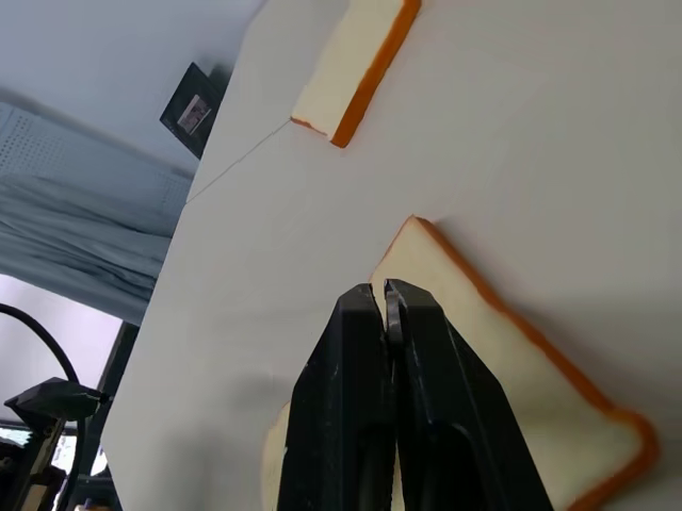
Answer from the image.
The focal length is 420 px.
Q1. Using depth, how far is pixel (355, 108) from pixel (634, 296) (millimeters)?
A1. It's about 203 millimeters.

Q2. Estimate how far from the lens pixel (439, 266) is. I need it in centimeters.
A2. It's 14.9 centimeters away.

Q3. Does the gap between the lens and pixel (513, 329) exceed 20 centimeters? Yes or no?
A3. no

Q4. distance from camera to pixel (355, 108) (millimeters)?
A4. 269 millimeters or so.

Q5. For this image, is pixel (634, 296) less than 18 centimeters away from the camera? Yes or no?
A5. yes

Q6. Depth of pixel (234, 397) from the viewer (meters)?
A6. I'd estimate 0.280 meters.

